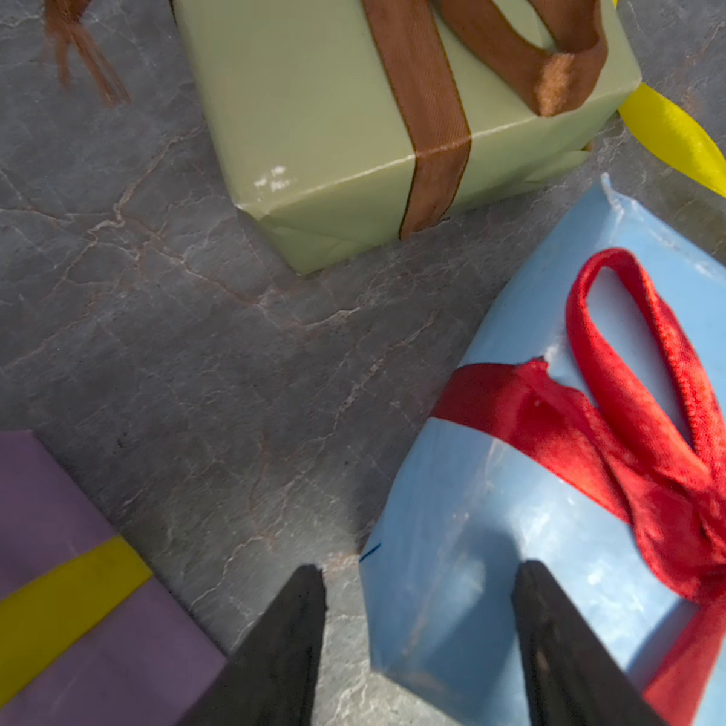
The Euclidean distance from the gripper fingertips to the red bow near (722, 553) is 7.0 centimetres.
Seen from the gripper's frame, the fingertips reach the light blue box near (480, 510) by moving 1.5 centimetres right, 2.0 centimetres up and 0.3 centimetres forward.
